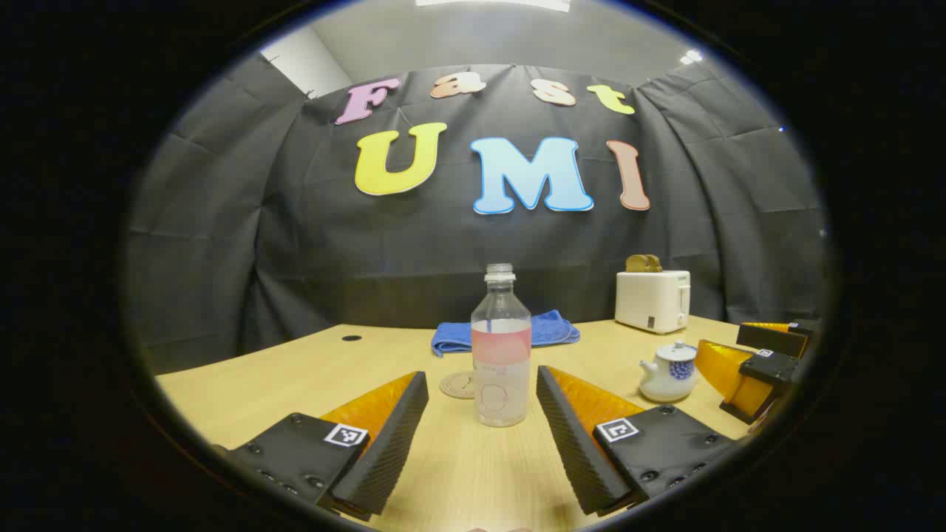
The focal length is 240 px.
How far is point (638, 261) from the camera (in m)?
0.545
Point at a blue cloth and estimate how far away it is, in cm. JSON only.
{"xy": [553, 331], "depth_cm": 54.1}
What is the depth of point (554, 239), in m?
0.670
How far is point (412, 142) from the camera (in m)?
0.723
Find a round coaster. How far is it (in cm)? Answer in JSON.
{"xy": [454, 385], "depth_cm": 33.4}
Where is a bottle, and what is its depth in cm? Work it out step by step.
Location: (500, 320)
Opposite edges: (471, 345), (530, 345)
Size in pixels = 530 - 471 = 59 px
Real size ≈ 5.8 cm
Distance from the camera = focal length * real size / size in pixels = 240 * 5.8 / 59 = 23.6 cm
